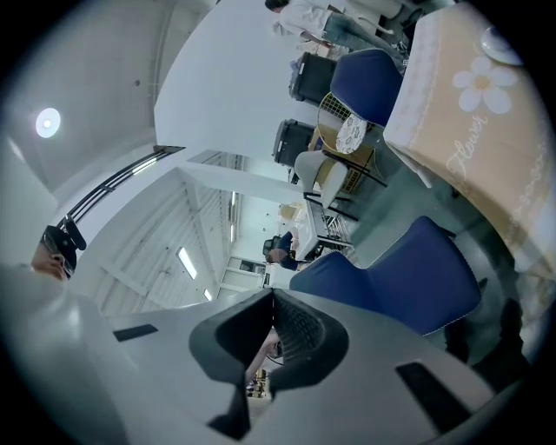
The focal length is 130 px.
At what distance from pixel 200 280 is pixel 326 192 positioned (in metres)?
4.22

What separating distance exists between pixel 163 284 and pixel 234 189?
2189 mm

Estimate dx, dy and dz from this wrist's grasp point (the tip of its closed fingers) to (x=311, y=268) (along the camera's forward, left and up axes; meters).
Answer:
(0.450, -0.172, -0.135)

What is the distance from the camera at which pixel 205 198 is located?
287.0cm

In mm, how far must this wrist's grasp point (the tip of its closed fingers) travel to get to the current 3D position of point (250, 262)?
4966

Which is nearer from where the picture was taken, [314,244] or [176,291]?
[314,244]

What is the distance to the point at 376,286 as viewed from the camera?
47.3 centimetres

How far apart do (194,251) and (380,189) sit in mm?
3797

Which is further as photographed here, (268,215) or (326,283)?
(268,215)

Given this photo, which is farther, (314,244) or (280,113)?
(280,113)

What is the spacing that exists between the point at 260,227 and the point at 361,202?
4332 millimetres

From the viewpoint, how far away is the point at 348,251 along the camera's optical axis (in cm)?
158.5

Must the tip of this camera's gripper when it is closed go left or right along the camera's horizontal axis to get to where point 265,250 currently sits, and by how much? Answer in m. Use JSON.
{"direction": "left", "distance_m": 0.152}

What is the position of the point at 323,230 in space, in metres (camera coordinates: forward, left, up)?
(1.308, -0.511, -0.052)

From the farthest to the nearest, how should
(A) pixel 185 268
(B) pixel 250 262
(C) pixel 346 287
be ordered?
(B) pixel 250 262 → (A) pixel 185 268 → (C) pixel 346 287

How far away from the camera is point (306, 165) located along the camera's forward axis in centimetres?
130.9

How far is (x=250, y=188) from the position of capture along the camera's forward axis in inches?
66.46

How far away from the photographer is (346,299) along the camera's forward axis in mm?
443

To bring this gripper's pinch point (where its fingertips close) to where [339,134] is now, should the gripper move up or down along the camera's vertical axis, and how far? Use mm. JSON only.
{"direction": "up", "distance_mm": 897}

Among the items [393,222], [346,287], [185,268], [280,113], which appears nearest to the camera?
[346,287]

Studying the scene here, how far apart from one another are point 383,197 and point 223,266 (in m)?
5.28

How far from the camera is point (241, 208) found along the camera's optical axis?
499.1 centimetres

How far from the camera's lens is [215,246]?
4322 millimetres

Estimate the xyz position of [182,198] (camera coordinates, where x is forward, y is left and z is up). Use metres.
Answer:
(2.181, 1.737, 0.519)

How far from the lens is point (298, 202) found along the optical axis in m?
1.66

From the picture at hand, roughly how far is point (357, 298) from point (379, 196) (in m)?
1.01

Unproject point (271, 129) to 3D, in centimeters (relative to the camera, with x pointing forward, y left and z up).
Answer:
(182.9, 4.4, 155.5)
